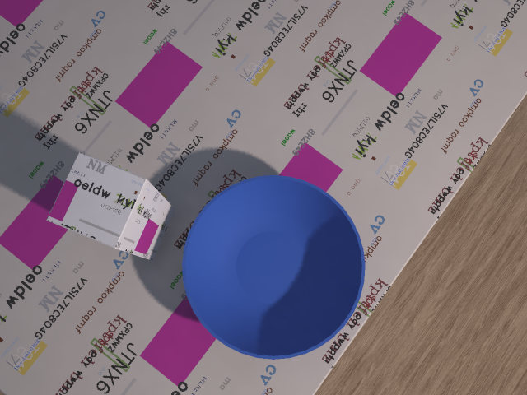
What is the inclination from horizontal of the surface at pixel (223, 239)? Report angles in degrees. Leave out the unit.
40
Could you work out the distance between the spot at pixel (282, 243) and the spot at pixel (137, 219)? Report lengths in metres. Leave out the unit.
0.177
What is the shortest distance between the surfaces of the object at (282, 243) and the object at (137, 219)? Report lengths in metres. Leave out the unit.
0.030
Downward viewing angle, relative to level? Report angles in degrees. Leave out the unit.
80
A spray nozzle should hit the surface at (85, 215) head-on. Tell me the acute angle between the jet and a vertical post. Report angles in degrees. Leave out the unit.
0
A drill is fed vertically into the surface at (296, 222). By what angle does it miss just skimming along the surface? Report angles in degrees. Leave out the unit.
54
